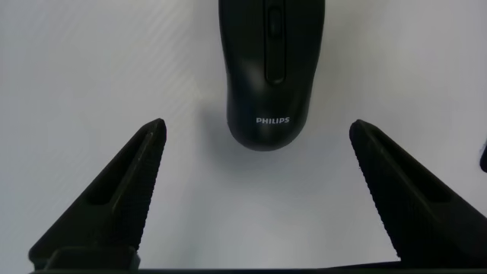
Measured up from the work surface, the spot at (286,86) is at 3.6 cm.
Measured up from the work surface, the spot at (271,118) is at 3.6 cm.
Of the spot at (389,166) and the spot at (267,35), the spot at (389,166) is higher.
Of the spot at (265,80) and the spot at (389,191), the spot at (389,191) is higher.
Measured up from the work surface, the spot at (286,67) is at 3.5 cm.
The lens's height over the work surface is 17.1 cm.
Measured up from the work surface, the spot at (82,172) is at 0.0 cm.
